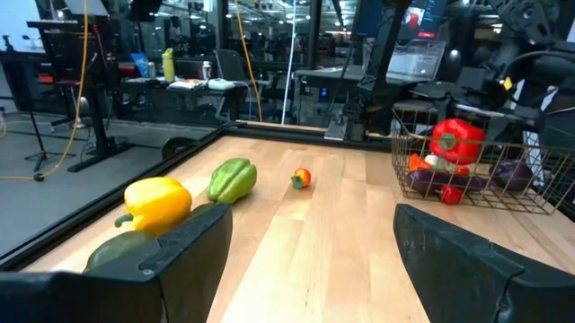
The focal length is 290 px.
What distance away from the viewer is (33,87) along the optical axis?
3516mm

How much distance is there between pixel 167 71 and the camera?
2.337 m

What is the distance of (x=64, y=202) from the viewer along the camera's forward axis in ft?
6.665

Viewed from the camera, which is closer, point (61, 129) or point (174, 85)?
point (174, 85)

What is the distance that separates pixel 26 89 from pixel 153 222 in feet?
14.806

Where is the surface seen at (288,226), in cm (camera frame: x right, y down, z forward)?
(-0.2, 9.0, 42.5)

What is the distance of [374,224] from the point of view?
440mm

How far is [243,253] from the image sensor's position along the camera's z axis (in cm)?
36.6

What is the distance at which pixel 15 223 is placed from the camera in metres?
1.779

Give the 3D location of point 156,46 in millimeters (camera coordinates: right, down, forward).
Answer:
(-1638, -1457, 3544)

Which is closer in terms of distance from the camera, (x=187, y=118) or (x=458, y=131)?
(x=458, y=131)

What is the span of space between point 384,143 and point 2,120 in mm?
4655

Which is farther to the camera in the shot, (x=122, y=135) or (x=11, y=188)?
(x=122, y=135)

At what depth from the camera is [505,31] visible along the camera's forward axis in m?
0.498

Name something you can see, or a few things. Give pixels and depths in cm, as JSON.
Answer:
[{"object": "pepper", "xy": [458, 139], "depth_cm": 47.6}]

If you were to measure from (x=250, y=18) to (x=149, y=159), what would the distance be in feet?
6.357

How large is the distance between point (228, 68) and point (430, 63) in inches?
78.44

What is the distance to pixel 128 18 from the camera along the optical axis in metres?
3.467
